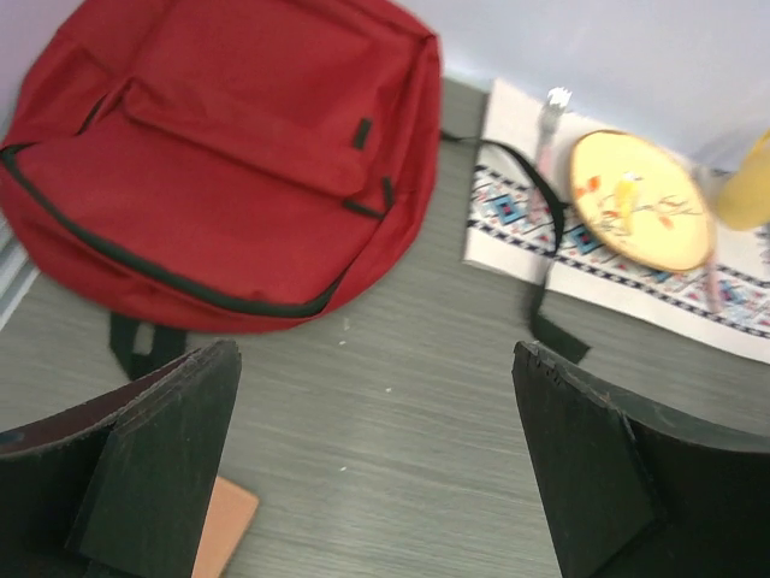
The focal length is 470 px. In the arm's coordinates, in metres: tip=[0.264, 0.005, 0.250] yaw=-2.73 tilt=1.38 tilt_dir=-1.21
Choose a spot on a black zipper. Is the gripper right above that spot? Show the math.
Black zipper: pixel (150, 270)
Going straight down, the gripper lands at: (299, 462)
Error right in the image ≈ -0.112 m
Error up in the image ≈ 0.101 m
Image right, in the arm's axes = (cos(yaw), sin(yaw)) = (cos(-2.73), sin(-2.73)) = (-0.916, -0.400)
Image up, in the arm's axes = (-sin(yaw), cos(yaw)) = (0.400, -0.916)
Move = error right × image right + error up × image up = -0.112 × (-0.916, -0.400) + 0.101 × (0.400, -0.916) = (0.143, -0.048) m
Goal = tip + move = (0.264, 0.005) + (0.143, -0.048) = (0.407, -0.043) m
Distance to move = √(0.143² + (-0.048)²) = 0.151 m
Lined up (within 0.02 m)? 0.151 ≥ 0.02, so no
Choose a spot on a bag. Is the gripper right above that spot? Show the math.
Bag: pixel (218, 167)
Going straight down, the gripper lands at: (299, 462)
Error right in the image ≈ -0.095 m
Error up in the image ≈ 0.238 m
Image right, in the arm's axes = (cos(yaw), sin(yaw)) = (cos(-2.73), sin(-2.73)) = (-0.916, -0.400)
Image up, in the arm's axes = (-sin(yaw), cos(yaw)) = (0.400, -0.916)
Move = error right × image right + error up × image up = -0.095 × (-0.916, -0.400) + 0.238 × (0.400, -0.916) = (0.182, -0.180) m
Goal = tip + move = (0.264, 0.005) + (0.182, -0.180) = (0.446, -0.175) m
Distance to move = √(0.182² + (-0.180)²) = 0.256 m
Lined up (within 0.02 m)? 0.256 ≥ 0.02, so no
